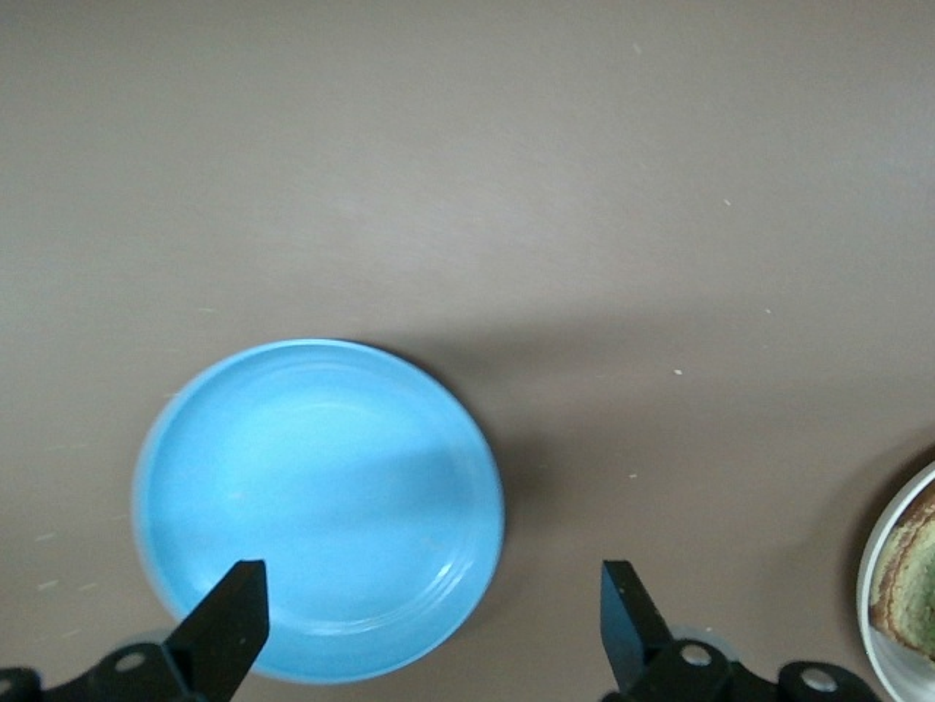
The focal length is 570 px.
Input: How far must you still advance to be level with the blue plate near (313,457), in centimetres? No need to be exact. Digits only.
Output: 16
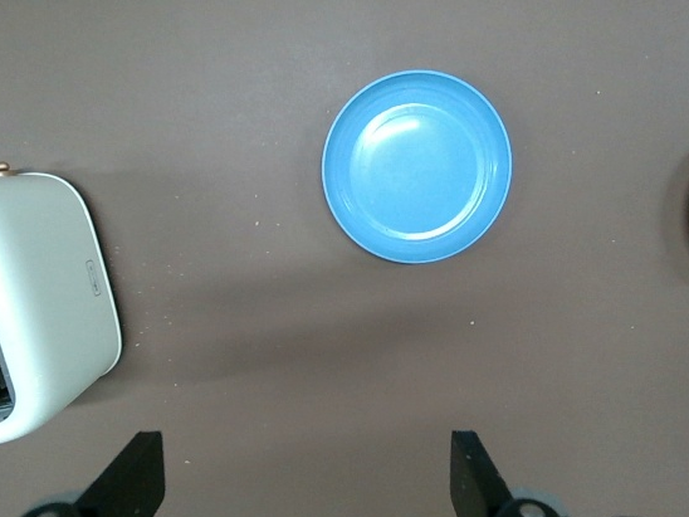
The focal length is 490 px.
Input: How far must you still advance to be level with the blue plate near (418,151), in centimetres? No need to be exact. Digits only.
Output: 37
